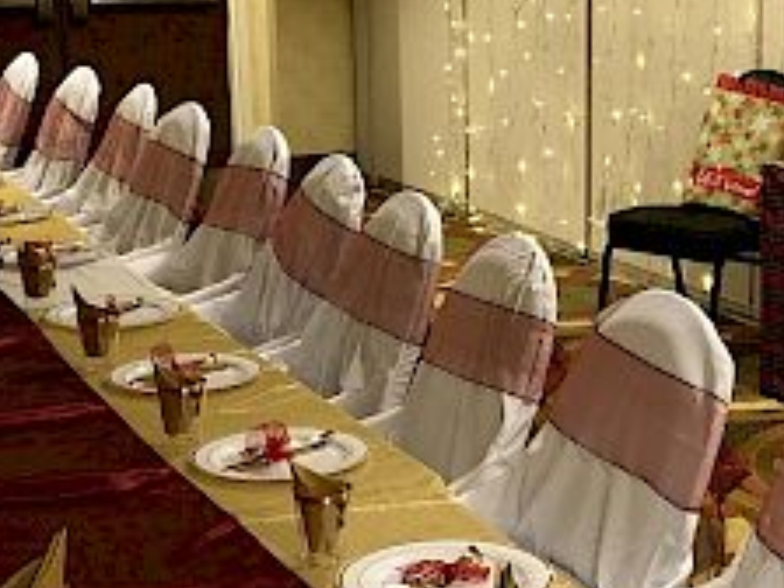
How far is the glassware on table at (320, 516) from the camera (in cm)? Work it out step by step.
Endpoints: (320, 472), (320, 568)
Real size ≈ 11.2 cm
Size in pixels = 568 - 472 = 96 px
Focal length ≈ 1880 px
Distance from the camera = focal length · real size / size in pixels = 1880 · 11.2 / 96 = 219.3 cm
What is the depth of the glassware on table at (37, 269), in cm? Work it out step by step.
Endpoints: (36, 239), (36, 300)
Real size ≈ 11.8 cm
Size in pixels = 300 - 239 = 61 px
Distance from the camera = focal length · real size / size in pixels = 1880 · 11.8 / 61 = 363.7 cm
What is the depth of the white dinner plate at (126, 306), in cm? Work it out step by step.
Endpoints: (44, 312), (179, 312)
Real size ≈ 25.2 cm
Size in pixels = 179 - 44 = 135 px
Distance from the camera = focal length · real size / size in pixels = 1880 · 25.2 / 135 = 350.9 cm
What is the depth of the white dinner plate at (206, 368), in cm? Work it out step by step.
Endpoints: (109, 376), (260, 370)
Real size ≈ 24.7 cm
Size in pixels = √((260 - 109)² + (376 - 370)²) = 151 px
Distance from the camera = focal length · real size / size in pixels = 1880 · 24.7 / 151 = 307.5 cm
